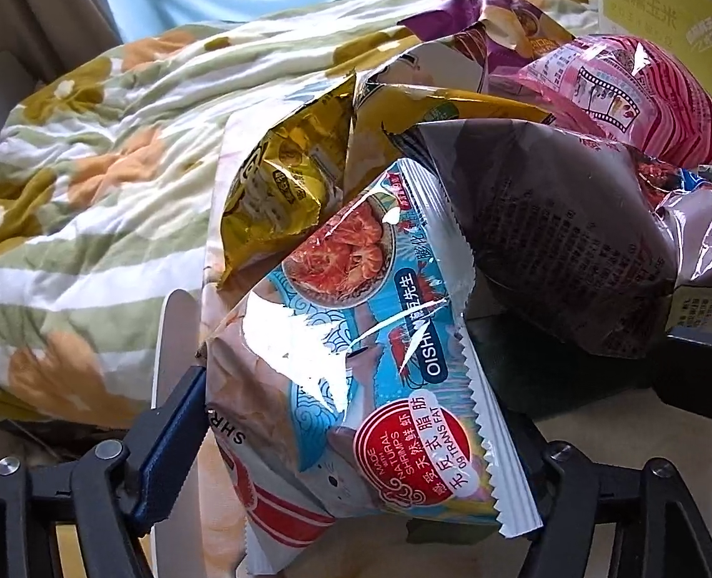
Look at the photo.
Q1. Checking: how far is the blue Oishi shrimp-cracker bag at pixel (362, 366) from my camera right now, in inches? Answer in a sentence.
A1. In camera coordinates, the blue Oishi shrimp-cracker bag at pixel (362, 366) has a depth of 3.3 inches.

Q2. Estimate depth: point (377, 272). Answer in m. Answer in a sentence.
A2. Point (377, 272) has a depth from the camera of 0.095 meters.

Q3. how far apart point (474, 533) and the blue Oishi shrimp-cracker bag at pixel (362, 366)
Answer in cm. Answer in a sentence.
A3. From point (474, 533) to the blue Oishi shrimp-cracker bag at pixel (362, 366) it is 9.1 centimeters.

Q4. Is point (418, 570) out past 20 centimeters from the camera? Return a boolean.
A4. False

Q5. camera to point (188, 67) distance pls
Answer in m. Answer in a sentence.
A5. Point (188, 67) is at a depth of 0.739 meters.

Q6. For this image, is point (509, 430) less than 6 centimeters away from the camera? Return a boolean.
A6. False

